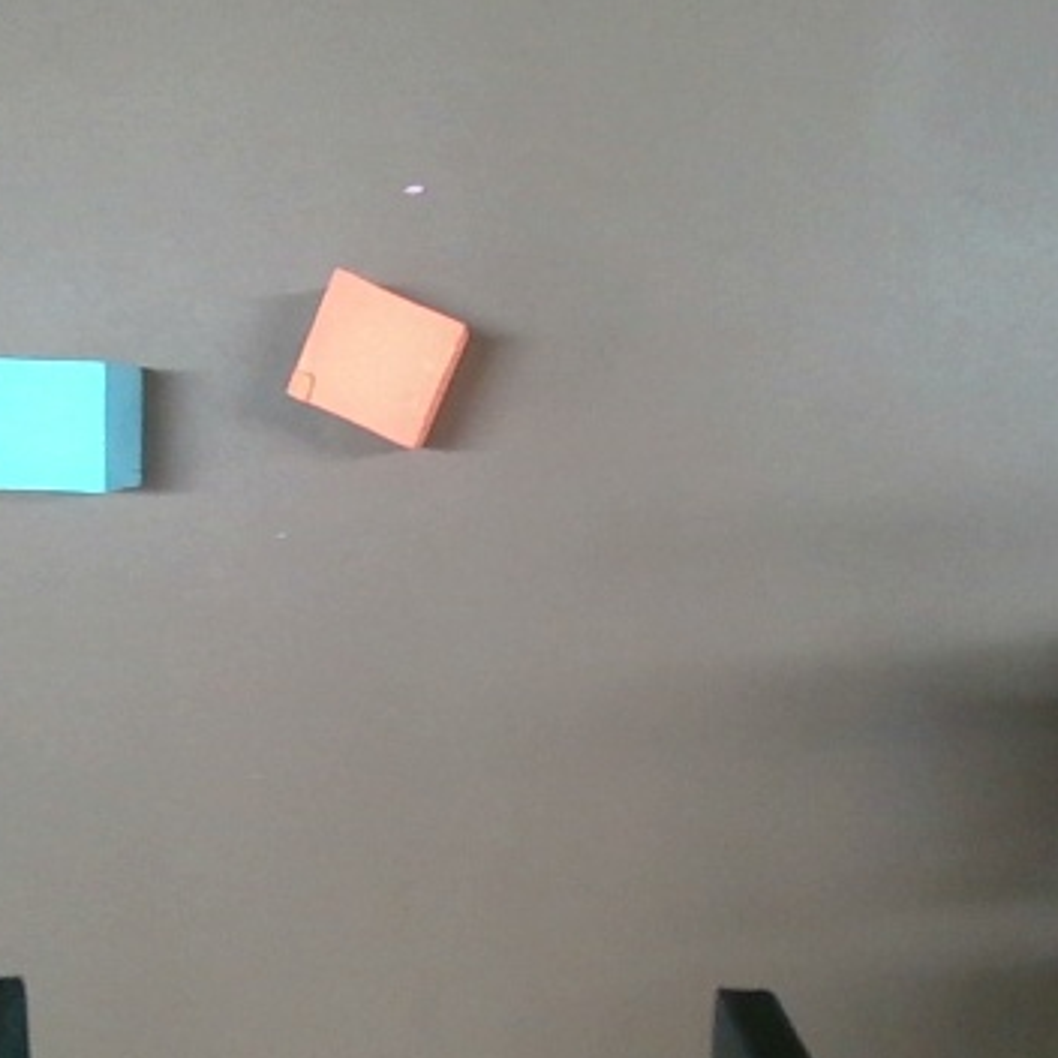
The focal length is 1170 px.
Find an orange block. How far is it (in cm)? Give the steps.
Pixel: (380, 353)
Opposite edges: (310, 329), (445, 389)
Size in pixels = √((445 − 310)² + (389 − 329)²) = 148 px
True size ≈ 6.5 cm
Depth = focal length × true size / size in pixels = 1170 × 6.5 / 148 = 51.4 cm
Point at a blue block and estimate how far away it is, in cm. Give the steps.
Pixel: (58, 422)
Opposite edges: (60, 359), (60, 491)
Size in pixels = 491 − 359 = 132 px
True size ≈ 5.9 cm
Depth = focal length × true size / size in pixels = 1170 × 5.9 / 132 = 52.3 cm
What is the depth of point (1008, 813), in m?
0.602
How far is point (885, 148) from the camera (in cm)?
55.4
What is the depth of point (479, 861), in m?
0.614
